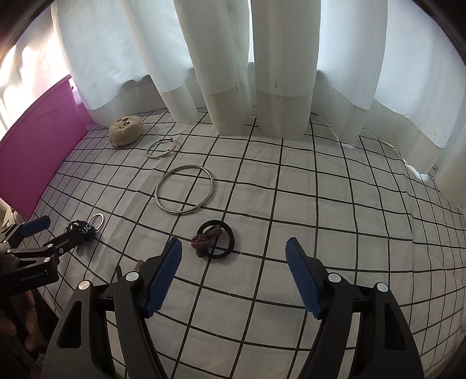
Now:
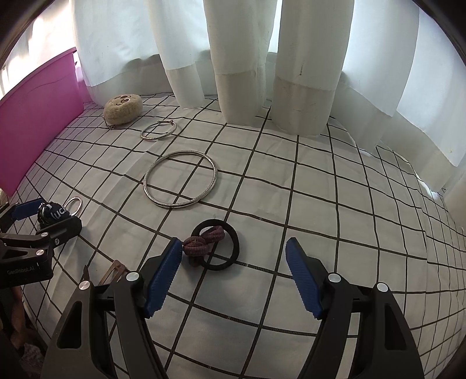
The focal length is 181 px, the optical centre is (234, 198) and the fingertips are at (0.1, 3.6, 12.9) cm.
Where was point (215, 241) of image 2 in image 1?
[215, 236]
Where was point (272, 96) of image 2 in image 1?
[257, 105]
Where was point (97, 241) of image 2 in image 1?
[122, 247]
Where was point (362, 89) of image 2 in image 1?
[339, 86]
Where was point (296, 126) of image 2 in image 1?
[279, 131]
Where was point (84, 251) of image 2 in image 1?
[111, 256]
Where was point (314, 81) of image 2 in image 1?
[289, 90]
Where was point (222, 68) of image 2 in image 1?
[208, 89]
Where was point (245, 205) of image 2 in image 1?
[237, 206]
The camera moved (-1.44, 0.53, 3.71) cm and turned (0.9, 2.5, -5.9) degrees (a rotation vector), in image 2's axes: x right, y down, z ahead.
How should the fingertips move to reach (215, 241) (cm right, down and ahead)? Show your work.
Same point in image 1: (215, 236)
Lens distortion: small
With the camera's turn undone = (215, 236) rotated by (-0.9, -2.5, 5.9) degrees = (203, 237)
Disparity in x = 203 − 215 = -12 px
Pixels from centre = 203 − 234 = -31 px
Depth = (focal length × move right − pixels from centre × move ahead) ÷ disparity = (181 × (-1.44) − (-31) × 3.71) ÷ (-12) = (-260.64 − (-115.01)) ÷ (-12) = -145.63 ÷ (-12) = 12.1 cm
Right of the camera ≈ -1.4 cm
Down from the camera ≈ 3.0 cm
From the fingertips = (right, down, depth) − fingertips = (-1.4, 3.0, 12.1) − (0.1, 3.6, 12.9) = (-1.5, -0.6, -0.8) cm
Would closing now pinch that exact spot? yes
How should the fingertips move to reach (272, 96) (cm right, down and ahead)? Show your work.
Same point in image 1: (257, 105)
Lens distortion: too large to triangulate
Depth ≈ 20.0 cm
Right of the camera ≈ 4.9 cm
Down from the camera ≈ -12.9 cm
From the fingertips = (right, down, depth) − fingertips = (4.9, -12.9, 20.0) − (0.1, 3.6, 12.9) = (4.8, -16.5, 7.1) cm
Would closing now pinch that exact spot? no
